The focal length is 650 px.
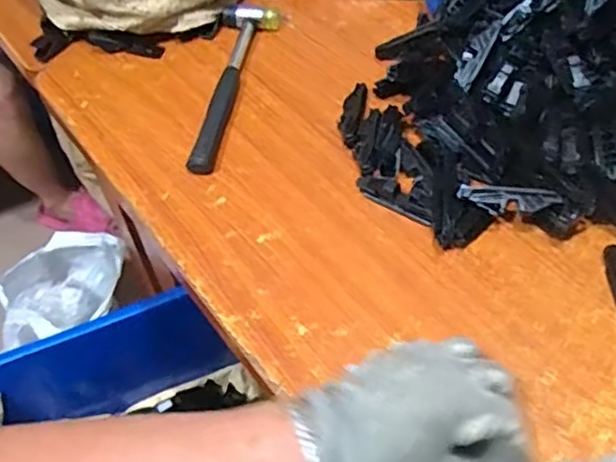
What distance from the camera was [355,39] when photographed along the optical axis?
2.288 feet

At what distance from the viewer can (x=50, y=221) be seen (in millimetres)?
1345

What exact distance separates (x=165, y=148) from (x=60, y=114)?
0.129m

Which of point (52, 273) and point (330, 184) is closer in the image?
point (330, 184)

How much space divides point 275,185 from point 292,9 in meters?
0.275

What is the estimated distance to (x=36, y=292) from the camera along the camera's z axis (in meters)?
1.069

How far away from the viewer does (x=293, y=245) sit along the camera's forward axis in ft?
1.711

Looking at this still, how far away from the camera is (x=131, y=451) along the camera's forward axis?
330mm

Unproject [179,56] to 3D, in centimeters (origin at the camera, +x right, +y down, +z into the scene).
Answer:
(-13.5, -18.4, 68.3)

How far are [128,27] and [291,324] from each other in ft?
1.241

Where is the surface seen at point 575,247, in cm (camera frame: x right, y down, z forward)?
(20.6, 1.3, 50.5)

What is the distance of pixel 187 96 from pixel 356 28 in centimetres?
20.7

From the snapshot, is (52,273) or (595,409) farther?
(52,273)

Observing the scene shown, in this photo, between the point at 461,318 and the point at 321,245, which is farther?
the point at 321,245

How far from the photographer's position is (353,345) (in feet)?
1.519

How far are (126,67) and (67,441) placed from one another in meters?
0.450

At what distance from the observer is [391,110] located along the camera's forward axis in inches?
23.69

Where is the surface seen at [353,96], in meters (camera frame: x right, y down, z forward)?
(0.042, -0.126, 0.610)

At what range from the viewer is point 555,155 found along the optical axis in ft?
1.579

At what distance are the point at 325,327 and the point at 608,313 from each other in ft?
0.657

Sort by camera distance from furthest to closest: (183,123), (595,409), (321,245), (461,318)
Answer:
(183,123) → (321,245) → (461,318) → (595,409)

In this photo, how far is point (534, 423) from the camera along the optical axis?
1.367 ft

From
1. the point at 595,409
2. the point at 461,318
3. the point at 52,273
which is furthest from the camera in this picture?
the point at 52,273
